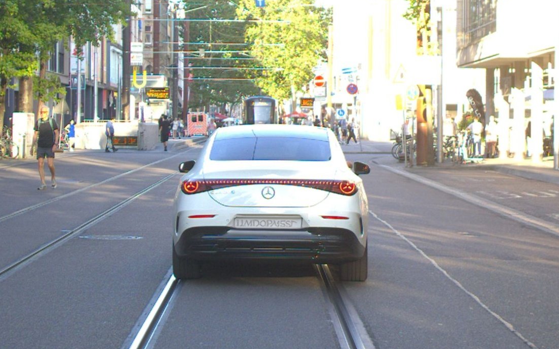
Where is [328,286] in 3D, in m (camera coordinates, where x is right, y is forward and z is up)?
(0.45, 16.01, -1.02)

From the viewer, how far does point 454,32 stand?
66435 mm

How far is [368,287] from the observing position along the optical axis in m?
15.9

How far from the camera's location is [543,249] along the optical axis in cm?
2179

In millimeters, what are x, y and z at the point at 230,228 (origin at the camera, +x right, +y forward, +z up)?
(-425, 15111, -469)

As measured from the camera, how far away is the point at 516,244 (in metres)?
22.6

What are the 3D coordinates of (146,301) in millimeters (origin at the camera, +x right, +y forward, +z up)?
(-1112, 14599, -1060)

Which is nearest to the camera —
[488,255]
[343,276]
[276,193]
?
[276,193]

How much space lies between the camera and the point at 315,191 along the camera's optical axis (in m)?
15.1

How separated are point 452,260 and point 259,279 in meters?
3.72

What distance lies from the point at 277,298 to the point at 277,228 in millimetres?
681

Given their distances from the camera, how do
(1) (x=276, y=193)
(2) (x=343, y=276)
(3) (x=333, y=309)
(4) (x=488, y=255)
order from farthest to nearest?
(4) (x=488, y=255) → (2) (x=343, y=276) → (1) (x=276, y=193) → (3) (x=333, y=309)

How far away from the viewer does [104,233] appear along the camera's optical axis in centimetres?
2294

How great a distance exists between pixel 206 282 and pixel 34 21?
4446cm

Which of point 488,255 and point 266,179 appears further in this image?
point 488,255

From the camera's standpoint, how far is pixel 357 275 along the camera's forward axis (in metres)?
15.9

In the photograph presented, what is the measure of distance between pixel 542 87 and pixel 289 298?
52.0 m

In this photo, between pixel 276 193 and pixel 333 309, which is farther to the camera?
pixel 276 193

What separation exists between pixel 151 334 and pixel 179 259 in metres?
6.57

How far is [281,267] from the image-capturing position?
15555 mm

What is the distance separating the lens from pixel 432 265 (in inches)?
738

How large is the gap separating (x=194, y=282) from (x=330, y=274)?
1.89 metres
